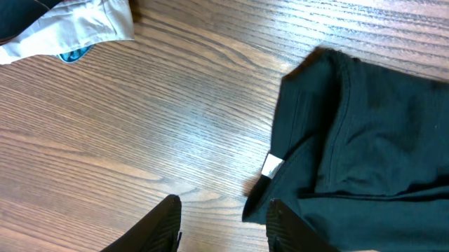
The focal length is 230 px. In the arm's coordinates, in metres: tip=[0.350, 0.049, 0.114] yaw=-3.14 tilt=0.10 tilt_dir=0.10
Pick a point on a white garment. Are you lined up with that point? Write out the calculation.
White garment: pixel (83, 23)
Going straight down, the gripper lands at: (238, 104)
Offset right in the image ≈ -0.102 m
Offset up in the image ≈ 0.065 m
Image right, in the arm's axes = (cos(yaw), sin(yaw)) = (cos(-3.14), sin(-3.14)) = (-1.000, -0.002)
Image up, in the arm's axes = (-sin(yaw), cos(yaw)) = (0.002, -1.000)
Move = offset right × image right + offset up × image up = -0.102 × (-1.000, -0.002) + 0.065 × (0.002, -1.000) = (0.102, -0.065) m
Goal = tip + move = (0.350, 0.049) + (0.102, -0.065) = (0.452, -0.016) m
Length of the move = √(0.102² + (-0.065)²) = 0.121 m
Lined up (within 0.02 m)? 0.121 ≥ 0.02, so no
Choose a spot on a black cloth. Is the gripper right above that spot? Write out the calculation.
Black cloth: pixel (360, 132)
Going straight down, the gripper lands at: (238, 104)
Offset right in the image ≈ 0.109 m
Offset up in the image ≈ -0.019 m
Image right, in the arm's axes = (cos(yaw), sin(yaw)) = (cos(-3.14), sin(-3.14)) = (-1.000, -0.002)
Image up, in the arm's axes = (-sin(yaw), cos(yaw)) = (0.002, -1.000)
Move = offset right × image right + offset up × image up = 0.109 × (-1.000, -0.002) + (-0.019) × (0.002, -1.000) = (-0.109, 0.019) m
Goal = tip + move = (0.350, 0.049) + (-0.109, 0.019) = (0.241, 0.068) m
Length of the move = √((-0.109)² + 0.019²) = 0.111 m
Lined up (within 0.02 m)? 0.111 ≥ 0.02, so no
